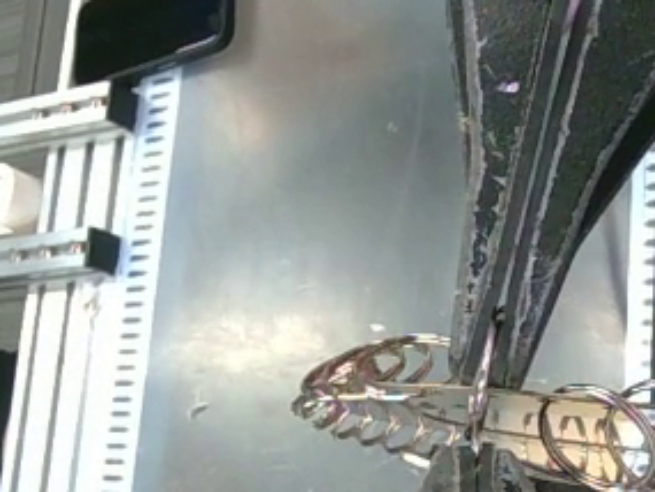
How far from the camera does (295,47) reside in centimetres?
69.9

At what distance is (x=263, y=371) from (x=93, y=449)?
14.7 cm

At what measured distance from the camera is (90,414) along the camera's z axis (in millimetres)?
711

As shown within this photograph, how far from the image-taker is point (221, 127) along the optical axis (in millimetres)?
717

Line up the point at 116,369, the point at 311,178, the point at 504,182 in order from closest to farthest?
the point at 504,182 → the point at 311,178 → the point at 116,369

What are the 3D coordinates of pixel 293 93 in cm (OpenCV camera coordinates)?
(-2.0, -10.1, 68.9)

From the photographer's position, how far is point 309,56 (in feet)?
2.264

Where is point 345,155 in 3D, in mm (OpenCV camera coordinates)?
(14, -57, 649)

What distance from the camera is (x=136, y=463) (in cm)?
67.7

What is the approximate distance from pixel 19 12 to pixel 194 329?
178.9 centimetres

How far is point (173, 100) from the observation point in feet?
2.452

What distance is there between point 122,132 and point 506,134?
2.099ft

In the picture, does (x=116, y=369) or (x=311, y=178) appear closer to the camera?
(x=311, y=178)

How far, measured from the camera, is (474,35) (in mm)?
141

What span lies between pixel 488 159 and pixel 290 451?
48.8cm

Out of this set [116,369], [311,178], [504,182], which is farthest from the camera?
[116,369]

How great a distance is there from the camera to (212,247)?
0.691 metres

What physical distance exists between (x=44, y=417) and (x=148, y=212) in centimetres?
16.4

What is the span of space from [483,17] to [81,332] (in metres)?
0.637

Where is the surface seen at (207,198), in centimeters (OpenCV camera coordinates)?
(-7.8, -3.0, 70.6)

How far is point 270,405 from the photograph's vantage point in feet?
2.064
